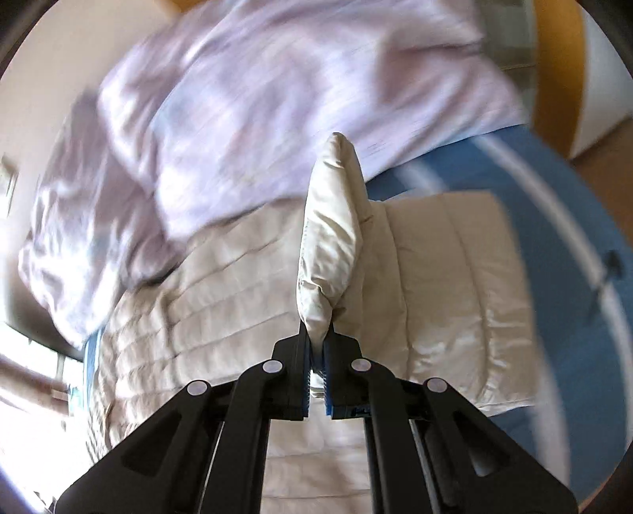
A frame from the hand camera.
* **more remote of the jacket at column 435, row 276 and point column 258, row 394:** the jacket at column 435, row 276
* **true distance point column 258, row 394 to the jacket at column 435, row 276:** 17.7 cm
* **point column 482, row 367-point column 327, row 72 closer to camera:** point column 482, row 367
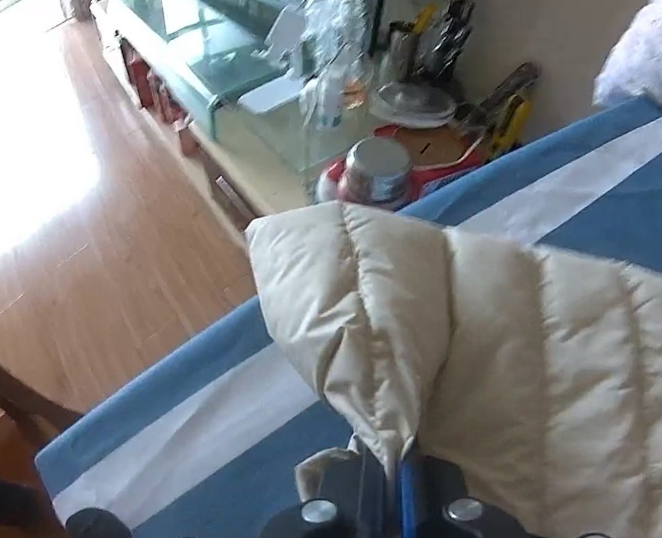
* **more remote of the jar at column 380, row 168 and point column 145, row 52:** point column 145, row 52
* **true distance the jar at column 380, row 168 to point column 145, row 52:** 79.8 cm
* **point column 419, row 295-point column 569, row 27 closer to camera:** point column 419, row 295
